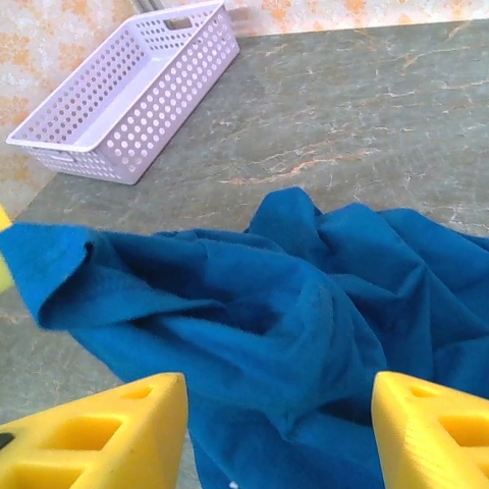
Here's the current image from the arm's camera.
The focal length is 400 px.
> In this image, how far are the gripper's fingertips from the blue cloth near (279, 316)? Tell me briefly.
8.1 cm from the fingertips.
